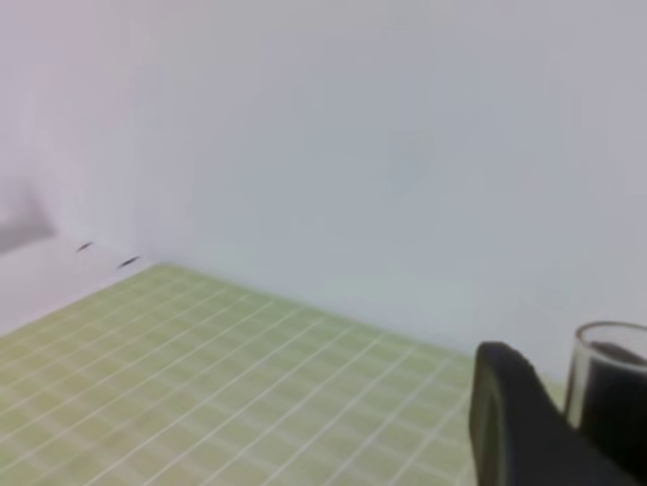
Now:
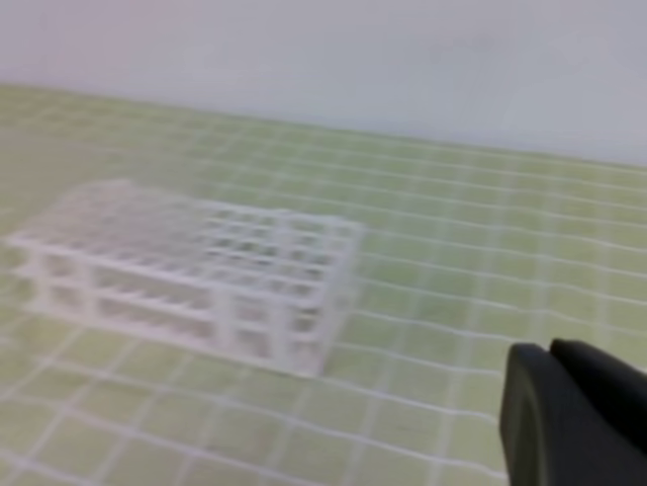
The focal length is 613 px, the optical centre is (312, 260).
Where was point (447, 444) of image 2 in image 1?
out of view
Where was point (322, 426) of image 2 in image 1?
out of view
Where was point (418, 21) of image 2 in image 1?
out of view
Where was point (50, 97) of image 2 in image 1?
[310, 321]
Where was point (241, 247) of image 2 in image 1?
out of view
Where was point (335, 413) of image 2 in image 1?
out of view
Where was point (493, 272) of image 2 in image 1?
out of view
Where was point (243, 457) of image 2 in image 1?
out of view
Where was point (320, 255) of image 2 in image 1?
out of view
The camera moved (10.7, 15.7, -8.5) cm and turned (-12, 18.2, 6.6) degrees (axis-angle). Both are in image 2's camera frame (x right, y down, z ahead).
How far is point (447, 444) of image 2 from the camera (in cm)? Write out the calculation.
Match in image 1: out of view, so can't triangulate
Depth by eye ≈ 37.9 cm
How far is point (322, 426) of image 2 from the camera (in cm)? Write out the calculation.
Match in image 1: out of view, so can't triangulate
Depth by eye ≈ 39.1 cm
